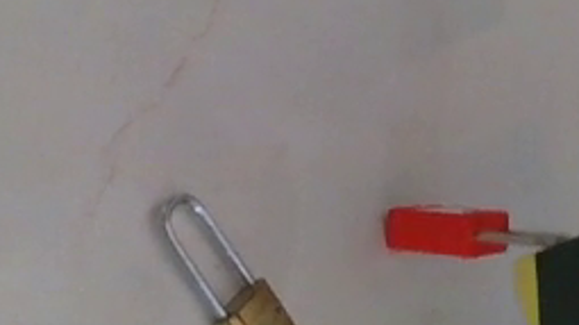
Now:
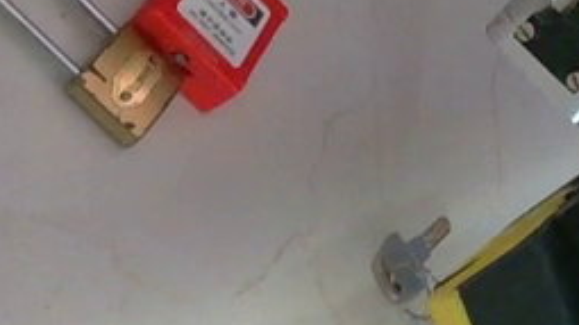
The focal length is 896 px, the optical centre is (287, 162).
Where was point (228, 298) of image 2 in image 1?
out of view
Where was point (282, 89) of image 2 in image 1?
out of view
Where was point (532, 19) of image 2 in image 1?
moved
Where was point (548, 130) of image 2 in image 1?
out of view
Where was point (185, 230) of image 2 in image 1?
out of view
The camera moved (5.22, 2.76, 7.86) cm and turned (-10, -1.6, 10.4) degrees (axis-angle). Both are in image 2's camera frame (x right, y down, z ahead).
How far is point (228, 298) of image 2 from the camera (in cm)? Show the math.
Match in image 1: out of view, so can't triangulate
Estimated depth ≈ 27.6 cm
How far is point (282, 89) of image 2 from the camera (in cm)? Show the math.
Match in image 1: out of view, so can't triangulate
Estimated depth ≈ 32.1 cm
